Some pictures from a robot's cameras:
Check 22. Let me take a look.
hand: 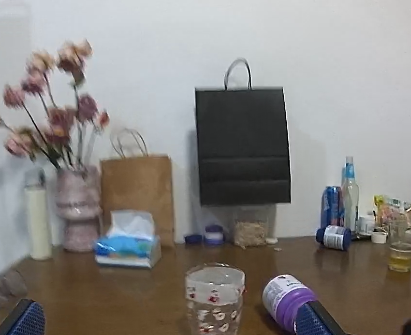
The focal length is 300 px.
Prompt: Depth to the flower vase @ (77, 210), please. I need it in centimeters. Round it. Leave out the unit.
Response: 75

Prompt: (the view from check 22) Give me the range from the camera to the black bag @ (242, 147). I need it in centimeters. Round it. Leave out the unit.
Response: 81

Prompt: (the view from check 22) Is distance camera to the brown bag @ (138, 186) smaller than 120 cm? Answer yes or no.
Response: Yes.

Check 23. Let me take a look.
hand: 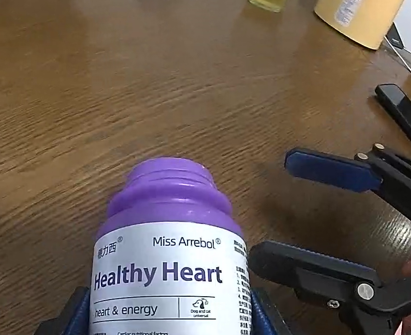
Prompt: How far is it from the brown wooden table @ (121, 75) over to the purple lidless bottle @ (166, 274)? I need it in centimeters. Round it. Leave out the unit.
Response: 20

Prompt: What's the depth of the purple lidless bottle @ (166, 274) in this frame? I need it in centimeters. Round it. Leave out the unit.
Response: 8

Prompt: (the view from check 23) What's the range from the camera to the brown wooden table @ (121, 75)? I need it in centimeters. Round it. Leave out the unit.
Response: 24

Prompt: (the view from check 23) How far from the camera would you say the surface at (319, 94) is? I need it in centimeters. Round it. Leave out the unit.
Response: 30

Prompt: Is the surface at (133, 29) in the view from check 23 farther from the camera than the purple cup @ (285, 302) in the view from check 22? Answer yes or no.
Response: No.

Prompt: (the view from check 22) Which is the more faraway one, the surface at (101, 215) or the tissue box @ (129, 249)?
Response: surface at (101, 215)

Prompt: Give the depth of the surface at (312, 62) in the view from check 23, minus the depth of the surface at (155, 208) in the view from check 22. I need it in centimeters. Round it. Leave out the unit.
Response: -49

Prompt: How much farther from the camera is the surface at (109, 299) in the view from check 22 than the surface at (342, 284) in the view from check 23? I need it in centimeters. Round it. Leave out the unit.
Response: 35

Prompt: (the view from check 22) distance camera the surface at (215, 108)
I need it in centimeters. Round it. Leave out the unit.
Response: 81

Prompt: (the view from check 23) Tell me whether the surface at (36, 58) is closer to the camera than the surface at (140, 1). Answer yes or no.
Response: Yes.

